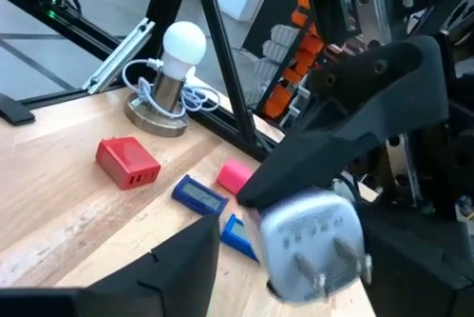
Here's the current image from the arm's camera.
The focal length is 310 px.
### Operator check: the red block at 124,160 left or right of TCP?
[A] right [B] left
[B]

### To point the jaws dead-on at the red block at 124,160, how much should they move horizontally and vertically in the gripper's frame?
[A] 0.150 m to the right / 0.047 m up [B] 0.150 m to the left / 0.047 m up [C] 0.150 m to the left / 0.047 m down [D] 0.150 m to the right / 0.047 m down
[C]

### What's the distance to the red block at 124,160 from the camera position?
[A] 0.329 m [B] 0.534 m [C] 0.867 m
[A]

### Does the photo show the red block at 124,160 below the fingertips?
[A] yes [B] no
[B]

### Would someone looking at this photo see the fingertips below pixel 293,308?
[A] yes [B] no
[B]

